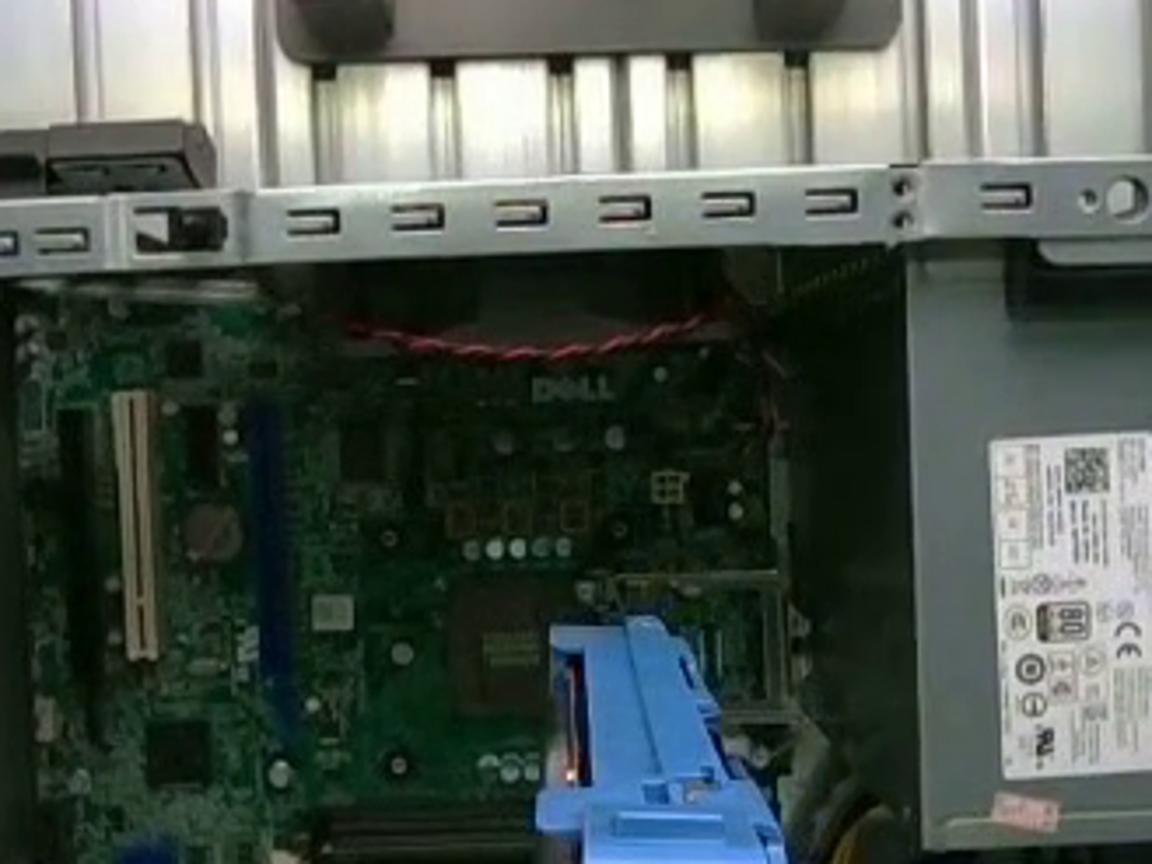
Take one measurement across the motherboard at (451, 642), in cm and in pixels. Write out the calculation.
Actual size: about 24.4 cm
Opposite edges: (32, 661), (788, 628)
Apparent size = sqrt((788 - 32)^2 + (661 - 628)^2) = 757 px
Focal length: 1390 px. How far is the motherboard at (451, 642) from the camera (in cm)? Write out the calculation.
Distance from the camera = focal length * actual size / apparent size = 1390 * 24.4 / 757 = 44.8 cm
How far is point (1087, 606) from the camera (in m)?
0.312
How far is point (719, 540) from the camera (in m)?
0.450
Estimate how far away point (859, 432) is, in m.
0.360
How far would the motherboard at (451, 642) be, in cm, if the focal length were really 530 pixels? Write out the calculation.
Distance from the camera = focal length * actual size / apparent size = 530 * 24.4 / 757 = 17.1 cm
